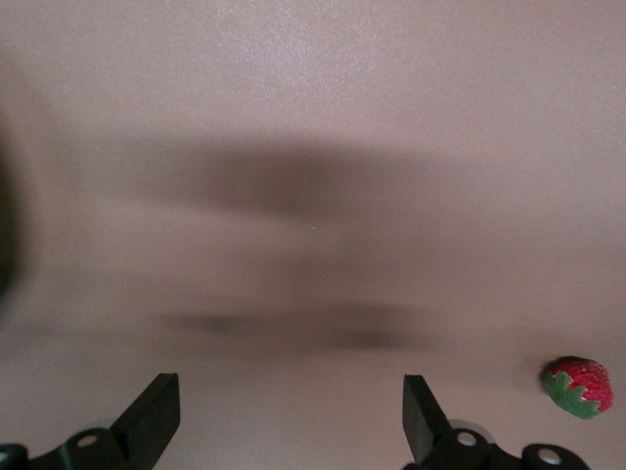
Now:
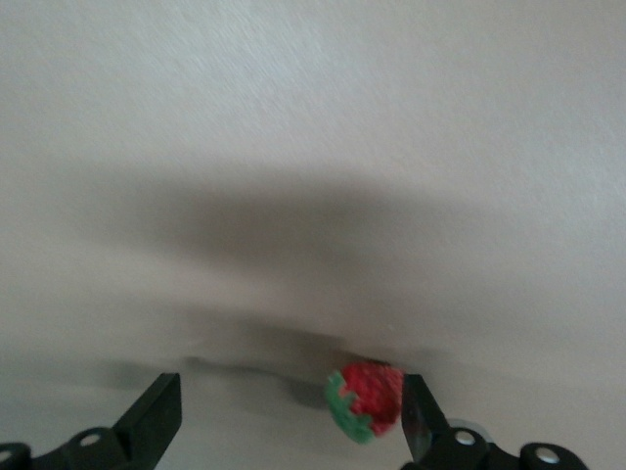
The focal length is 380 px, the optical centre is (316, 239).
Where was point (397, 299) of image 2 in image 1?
[596, 313]
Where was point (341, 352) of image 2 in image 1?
[554, 354]
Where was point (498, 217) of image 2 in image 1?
out of view
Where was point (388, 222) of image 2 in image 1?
[593, 263]
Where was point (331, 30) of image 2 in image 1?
[563, 141]
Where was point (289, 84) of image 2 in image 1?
[531, 181]
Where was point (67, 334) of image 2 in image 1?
[369, 363]
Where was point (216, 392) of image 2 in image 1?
[465, 390]
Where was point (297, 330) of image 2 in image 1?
[524, 342]
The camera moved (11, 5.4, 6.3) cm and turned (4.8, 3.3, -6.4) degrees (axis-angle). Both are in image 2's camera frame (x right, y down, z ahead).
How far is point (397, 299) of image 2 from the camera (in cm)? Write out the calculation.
In image 1: (596, 313)
Lens distortion: small
Without the rotation = (596, 313) rotated by (-4.8, -3.3, 6.4) degrees = (558, 372)
Shift in x = 558 − 397 = 161 px
Pixels from centre = 558 − 316 = 242 px
Depth = (focal length × move right − pixels from centre × move ahead) ÷ shift = (380 × 11 − 242 × 6.3) ÷ 161 = (4180 − 1524.6) ÷ 161 = 2655.4 ÷ 161 = 16.5 cm
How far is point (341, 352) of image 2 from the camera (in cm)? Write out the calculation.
In image 1: (554, 354)
Lens distortion: small
Without the rotation = (554, 354) rotated by (-4.8, -3.3, 6.4) degrees = (516, 410)
Shift in x = 516 − 341 = 175 px
Pixels from centre = 516 − 316 = 200 px
Depth = (focal length × move right − pixels from centre × move ahead) ÷ shift = (380 × 11 − 200 × 6.3) ÷ 175 = (4180 − 1260) ÷ 175 = 2920 ÷ 175 = 16.7 cm
